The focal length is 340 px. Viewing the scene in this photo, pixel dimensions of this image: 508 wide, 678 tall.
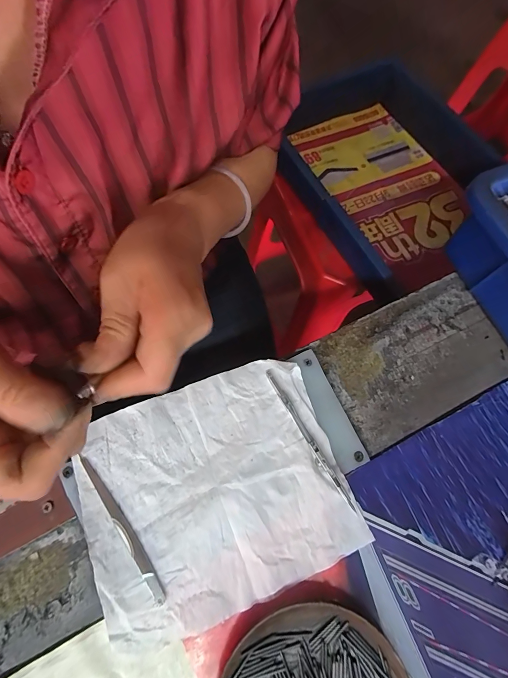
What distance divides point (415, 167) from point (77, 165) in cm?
59.5

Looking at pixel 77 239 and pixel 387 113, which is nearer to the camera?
pixel 77 239

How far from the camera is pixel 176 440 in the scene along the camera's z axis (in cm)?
24.1

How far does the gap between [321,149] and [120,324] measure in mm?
565

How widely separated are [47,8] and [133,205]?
0.335 feet

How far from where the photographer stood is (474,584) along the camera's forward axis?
0.749ft

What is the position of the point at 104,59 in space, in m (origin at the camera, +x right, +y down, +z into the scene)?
(-0.080, -0.150, 0.181)

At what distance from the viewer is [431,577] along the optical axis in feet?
0.750

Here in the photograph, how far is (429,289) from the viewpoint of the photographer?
0.308 metres

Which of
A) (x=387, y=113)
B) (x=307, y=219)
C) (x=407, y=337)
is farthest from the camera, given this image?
(x=387, y=113)

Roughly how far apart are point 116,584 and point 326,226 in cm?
48.8

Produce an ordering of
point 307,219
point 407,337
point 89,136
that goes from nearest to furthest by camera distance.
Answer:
point 89,136
point 407,337
point 307,219

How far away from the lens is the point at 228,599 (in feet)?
0.708

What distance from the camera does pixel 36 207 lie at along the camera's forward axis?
7.55 inches

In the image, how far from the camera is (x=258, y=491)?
0.763ft

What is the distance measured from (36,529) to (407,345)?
0.307 m

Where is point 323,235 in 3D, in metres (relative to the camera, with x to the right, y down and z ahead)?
(0.110, -0.163, 0.531)

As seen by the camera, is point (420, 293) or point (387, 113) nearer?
point (420, 293)

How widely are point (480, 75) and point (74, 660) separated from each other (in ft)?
4.550

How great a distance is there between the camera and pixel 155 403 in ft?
0.812

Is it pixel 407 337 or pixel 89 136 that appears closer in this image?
pixel 89 136

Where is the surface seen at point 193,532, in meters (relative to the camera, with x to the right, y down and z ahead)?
(-0.040, 0.126, 0.220)

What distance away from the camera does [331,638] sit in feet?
0.681
